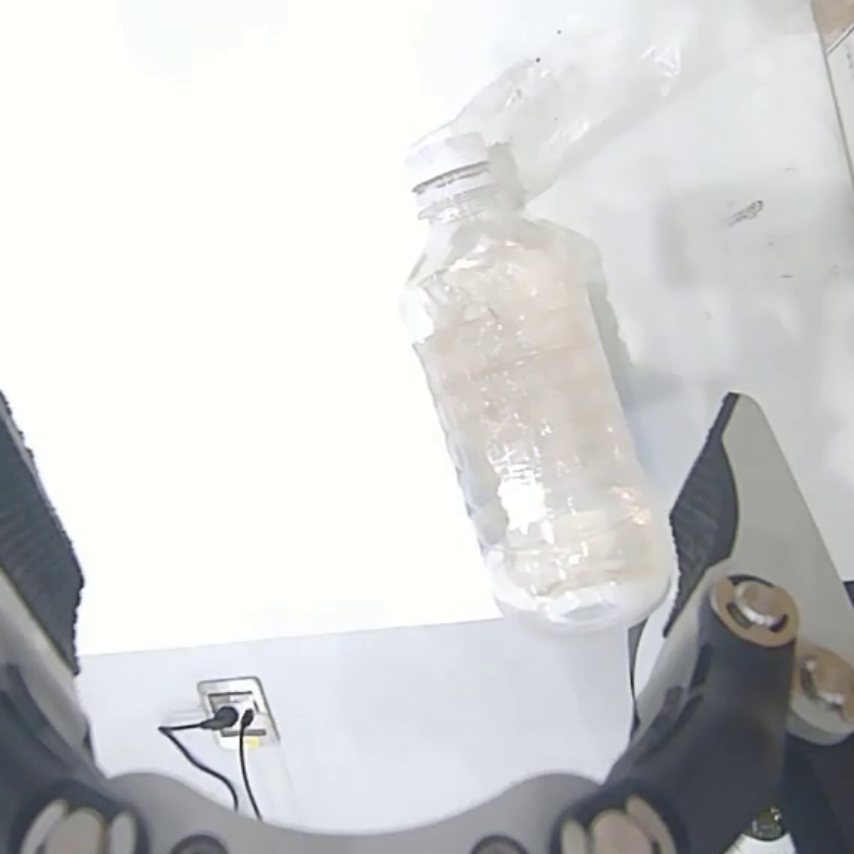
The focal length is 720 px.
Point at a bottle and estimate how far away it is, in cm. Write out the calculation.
Position in the image: (499, 318)
Edges: (444, 134), (602, 626)
Size in pixels = sqrt((602 - 444)^2 + (626 - 134)^2) = 517 px
Actual size: about 18.5 cm
Depth = focal length * actual size / size in pixels = 720 * 18.5 / 517 = 25.8 cm
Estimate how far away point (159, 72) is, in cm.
31.7
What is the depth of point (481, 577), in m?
0.32
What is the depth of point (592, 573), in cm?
25.9
